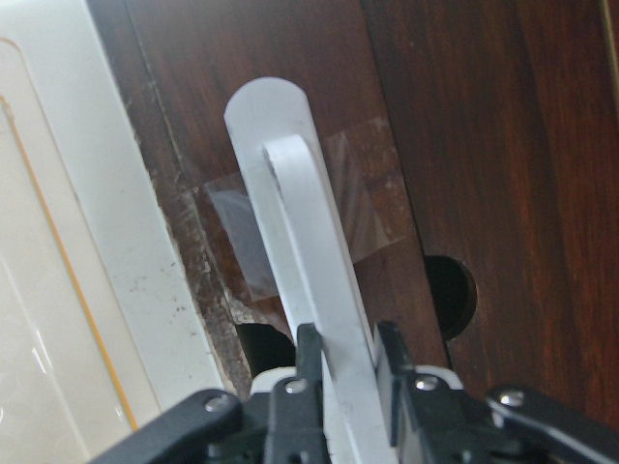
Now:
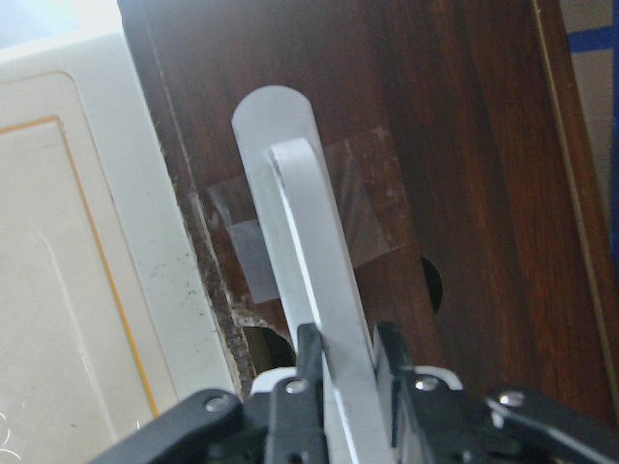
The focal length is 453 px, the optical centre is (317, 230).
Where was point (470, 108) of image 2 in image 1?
[513, 78]
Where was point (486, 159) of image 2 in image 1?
[530, 139]
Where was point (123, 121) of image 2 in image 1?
[85, 101]
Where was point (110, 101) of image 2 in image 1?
[67, 75]
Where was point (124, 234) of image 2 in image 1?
[94, 241]
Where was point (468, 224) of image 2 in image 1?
[508, 219]
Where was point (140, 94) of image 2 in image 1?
[105, 66]
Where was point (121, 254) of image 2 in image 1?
[92, 266]
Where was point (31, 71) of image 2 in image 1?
out of view
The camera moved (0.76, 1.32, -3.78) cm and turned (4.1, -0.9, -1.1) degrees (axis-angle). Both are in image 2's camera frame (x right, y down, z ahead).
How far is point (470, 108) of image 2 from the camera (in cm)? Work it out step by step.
Match in image 1: (513, 78)
Lens distortion: small
With the camera's turn undone = (513, 78) rotated by (-4.1, 0.9, 1.1) degrees = (520, 116)
Parallax in x = 520 - 470 = 50 px
Pixels from centre = 520 - 317 = 203 px
Depth = (focal length · move right - pixels from centre · move ahead) / parallax = (453 · 0.76 - 203 · (-3.78)) / 50 = (344.28 - (-767.34)) / 50 = 1111.62 / 50 = 22.2 cm
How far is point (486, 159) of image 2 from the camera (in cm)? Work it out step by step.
Match in image 1: (530, 139)
Lens distortion: small
With the camera's turn undone = (530, 139) rotated by (-4.1, 0.9, 1.1) degrees = (538, 176)
Parallax in x = 538 - 486 = 52 px
Pixels from centre = 538 - 317 = 221 px
Depth = (focal length · move right - pixels from centre · move ahead) / parallax = (453 · 0.76 - 221 · (-3.78)) / 52 = (344.28 - (-835.38)) / 52 = 1179.66 / 52 = 22.7 cm
